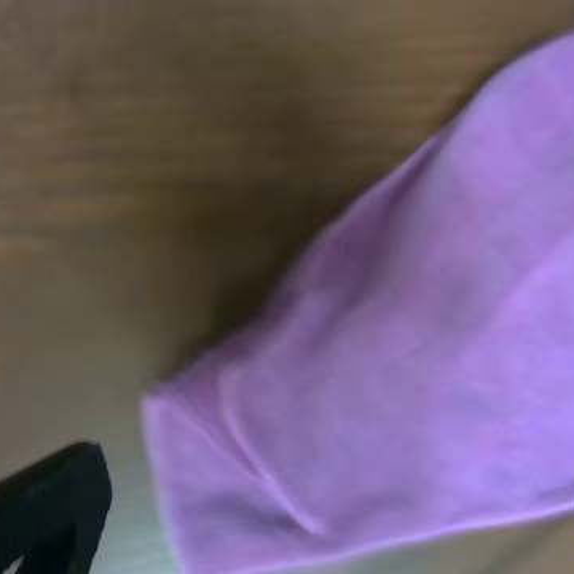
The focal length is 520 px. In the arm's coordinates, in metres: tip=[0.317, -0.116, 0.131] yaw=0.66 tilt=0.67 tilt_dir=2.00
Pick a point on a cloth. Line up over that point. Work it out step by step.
Cloth: at (503, 327)
Going straight down, the gripper lands at: (281, 421)
Error right in the image: about 0.108 m
Error up in the image: about 0.045 m
Image right, in the arm's axes = (cos(yaw), sin(yaw)) = (cos(0.66), sin(0.66)) = (0.790, 0.613)
Image up, in the arm's axes = (-sin(yaw), cos(yaw)) = (-0.613, 0.790)
Move = error right * image right + error up * image up = 0.108 * (0.790, 0.613) + 0.045 * (-0.613, 0.790) = (0.058, 0.102) m
New position = tip + move = (0.317, -0.116) + (0.058, 0.102) = (0.375, -0.014) m
Length of the move = sqrt(0.058^2 + 0.102^2) = 0.117 m
Lined up before moving (within 0.02 m)? 0.117 >= 0.02, so no
